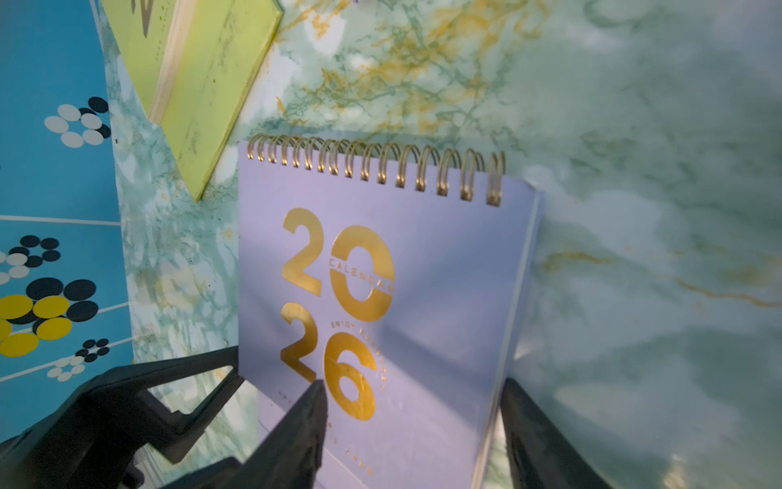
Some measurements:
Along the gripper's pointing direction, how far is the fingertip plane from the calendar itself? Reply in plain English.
Estimated 2.8 cm.
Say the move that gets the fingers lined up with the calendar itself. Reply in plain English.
Approximately 0.8 cm left and 4.1 cm up.
